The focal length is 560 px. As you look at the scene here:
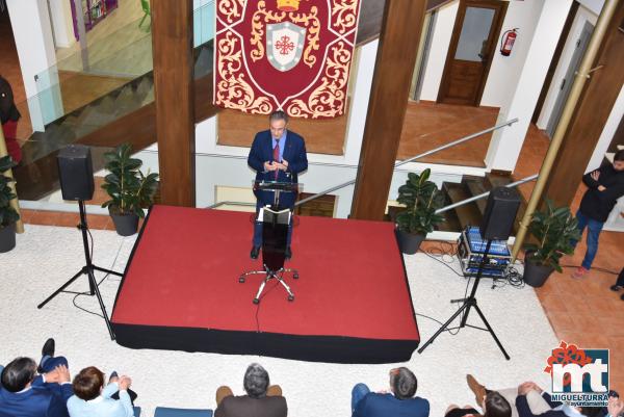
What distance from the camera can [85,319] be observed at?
5.20 m

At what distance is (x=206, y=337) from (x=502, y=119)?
6.18 meters

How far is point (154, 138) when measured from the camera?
686cm

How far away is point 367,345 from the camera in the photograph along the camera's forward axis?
497 centimetres

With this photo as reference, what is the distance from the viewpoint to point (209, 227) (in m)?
6.07

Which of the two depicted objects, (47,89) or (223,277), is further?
(47,89)

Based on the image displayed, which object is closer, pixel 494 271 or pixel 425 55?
pixel 494 271

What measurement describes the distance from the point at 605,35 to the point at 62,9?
32.3 ft

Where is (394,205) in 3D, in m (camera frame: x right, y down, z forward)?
(1.09, -0.04, 7.39)

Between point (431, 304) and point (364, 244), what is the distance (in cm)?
93

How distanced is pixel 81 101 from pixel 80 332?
9.60 ft

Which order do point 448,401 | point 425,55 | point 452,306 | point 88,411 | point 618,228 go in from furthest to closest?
1. point 425,55
2. point 618,228
3. point 452,306
4. point 448,401
5. point 88,411

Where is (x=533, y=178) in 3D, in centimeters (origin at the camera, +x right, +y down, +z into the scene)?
(259, -35, 655)

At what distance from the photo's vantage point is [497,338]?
538cm

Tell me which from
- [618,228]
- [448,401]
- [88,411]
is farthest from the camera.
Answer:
[618,228]

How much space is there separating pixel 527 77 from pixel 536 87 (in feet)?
0.71

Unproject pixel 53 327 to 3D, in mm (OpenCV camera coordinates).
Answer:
(-2349, 1078, 5082)

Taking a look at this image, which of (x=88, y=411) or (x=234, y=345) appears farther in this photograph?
(x=234, y=345)

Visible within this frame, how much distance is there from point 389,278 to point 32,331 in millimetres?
3374

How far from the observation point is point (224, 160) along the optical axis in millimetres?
6594

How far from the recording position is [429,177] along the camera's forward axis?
20.5ft

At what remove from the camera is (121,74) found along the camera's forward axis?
6.56 meters

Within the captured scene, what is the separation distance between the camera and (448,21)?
1093 cm
